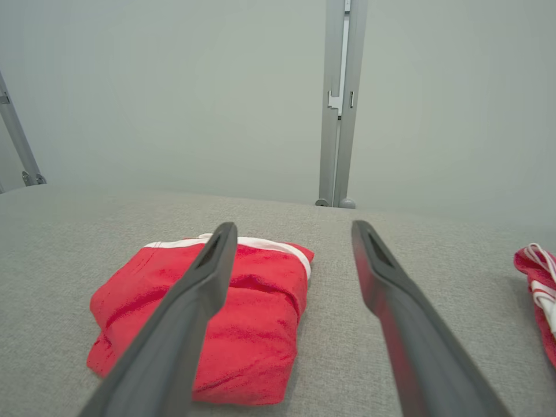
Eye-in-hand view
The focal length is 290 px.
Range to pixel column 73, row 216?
0.425 m.
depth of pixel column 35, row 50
0.766 m.
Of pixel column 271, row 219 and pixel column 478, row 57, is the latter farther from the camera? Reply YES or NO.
YES.
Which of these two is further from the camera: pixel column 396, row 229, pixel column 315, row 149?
Pixel column 315, row 149.
